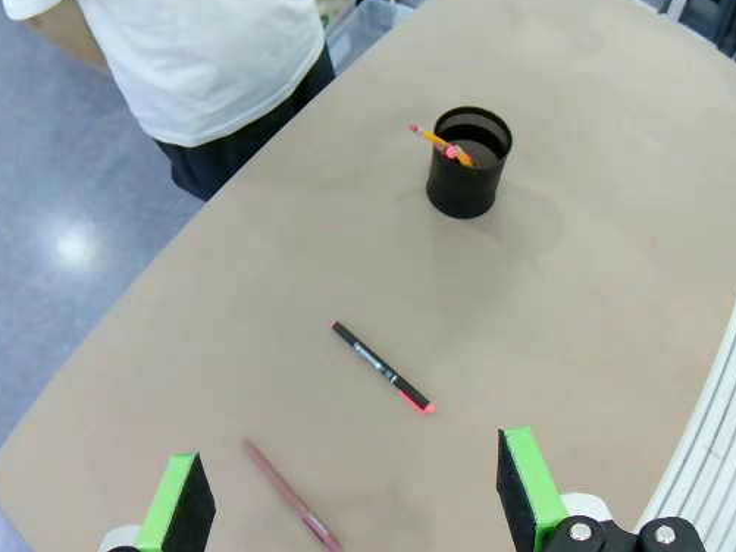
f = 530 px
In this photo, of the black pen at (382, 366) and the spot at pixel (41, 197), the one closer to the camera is the black pen at (382, 366).
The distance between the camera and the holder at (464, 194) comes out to 0.563 m.
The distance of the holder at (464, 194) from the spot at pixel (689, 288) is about 0.299 m.
